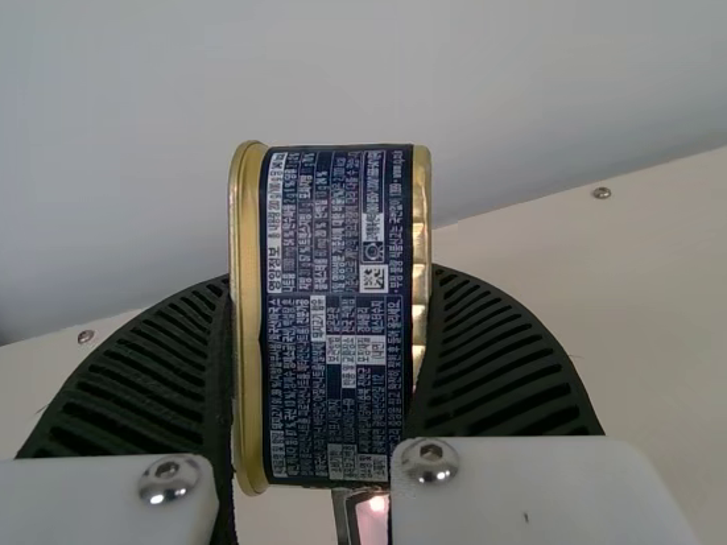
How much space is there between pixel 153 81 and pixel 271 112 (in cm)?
8.5

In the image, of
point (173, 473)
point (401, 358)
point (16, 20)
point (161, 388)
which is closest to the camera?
point (173, 473)

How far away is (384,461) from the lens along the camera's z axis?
0.380 ft

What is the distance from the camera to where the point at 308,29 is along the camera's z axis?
1.176 ft

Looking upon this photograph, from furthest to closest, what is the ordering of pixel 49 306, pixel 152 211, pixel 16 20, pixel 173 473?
pixel 49 306
pixel 152 211
pixel 16 20
pixel 173 473

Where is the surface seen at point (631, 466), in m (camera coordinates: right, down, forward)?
(0.034, 0.025, 0.065)

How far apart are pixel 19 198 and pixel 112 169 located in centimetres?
8.0

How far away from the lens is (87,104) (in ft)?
1.219

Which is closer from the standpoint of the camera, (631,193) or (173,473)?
(173,473)

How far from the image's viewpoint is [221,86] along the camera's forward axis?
375mm

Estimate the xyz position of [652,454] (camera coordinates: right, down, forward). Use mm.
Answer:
(144, 91, 253)

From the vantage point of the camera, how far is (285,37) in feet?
1.180

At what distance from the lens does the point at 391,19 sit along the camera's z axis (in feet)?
1.183

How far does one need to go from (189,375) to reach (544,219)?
0.346 m

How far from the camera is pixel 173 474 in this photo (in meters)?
0.067

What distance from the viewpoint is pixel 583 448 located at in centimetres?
6.8

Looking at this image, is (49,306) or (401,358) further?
(49,306)

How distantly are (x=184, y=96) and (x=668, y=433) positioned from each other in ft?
1.231

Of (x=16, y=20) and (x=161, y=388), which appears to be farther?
(x=16, y=20)

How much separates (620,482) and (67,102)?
0.419 meters

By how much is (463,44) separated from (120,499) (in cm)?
38.6

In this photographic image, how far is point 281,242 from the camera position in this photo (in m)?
0.115

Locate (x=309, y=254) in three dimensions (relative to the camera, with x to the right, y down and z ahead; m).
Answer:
(-0.012, -0.004, 0.115)
